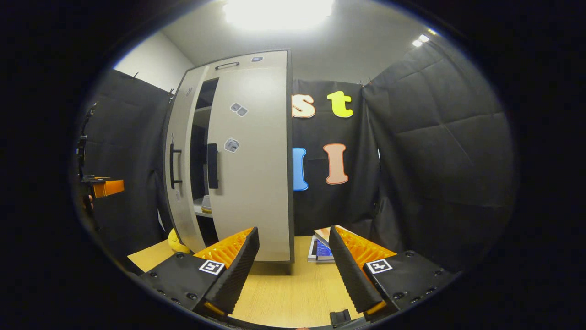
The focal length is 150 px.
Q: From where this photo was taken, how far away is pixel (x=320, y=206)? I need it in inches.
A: 39.6 in
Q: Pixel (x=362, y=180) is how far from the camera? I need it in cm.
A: 102.5 cm
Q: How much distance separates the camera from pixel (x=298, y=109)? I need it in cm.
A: 103.1 cm
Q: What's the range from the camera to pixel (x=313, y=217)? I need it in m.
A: 0.997 m
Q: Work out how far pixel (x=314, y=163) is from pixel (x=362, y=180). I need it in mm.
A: 404 mm
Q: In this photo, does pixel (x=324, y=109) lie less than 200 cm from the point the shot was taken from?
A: yes
